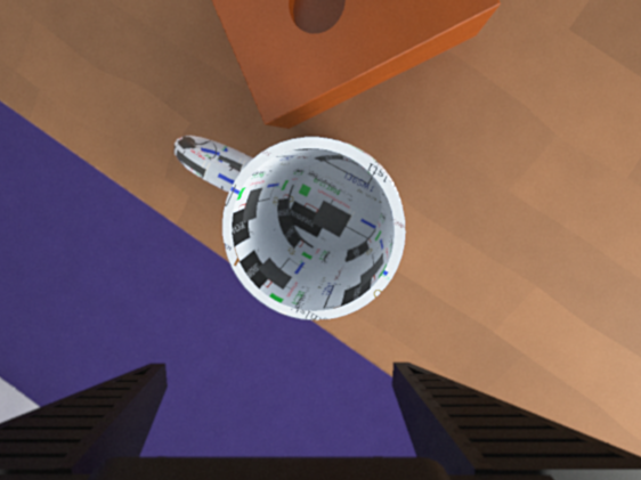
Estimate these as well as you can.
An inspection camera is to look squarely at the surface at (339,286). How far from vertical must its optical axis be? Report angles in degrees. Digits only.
87
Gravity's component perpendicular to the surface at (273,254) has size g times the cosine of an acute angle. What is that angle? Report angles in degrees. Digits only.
86
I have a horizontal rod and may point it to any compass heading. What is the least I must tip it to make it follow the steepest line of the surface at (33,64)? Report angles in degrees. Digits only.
0
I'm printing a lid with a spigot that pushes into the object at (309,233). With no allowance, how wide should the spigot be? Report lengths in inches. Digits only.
2.5
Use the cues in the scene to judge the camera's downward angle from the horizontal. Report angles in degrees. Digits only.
76
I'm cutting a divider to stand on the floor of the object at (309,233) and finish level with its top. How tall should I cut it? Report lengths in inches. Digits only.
3.2
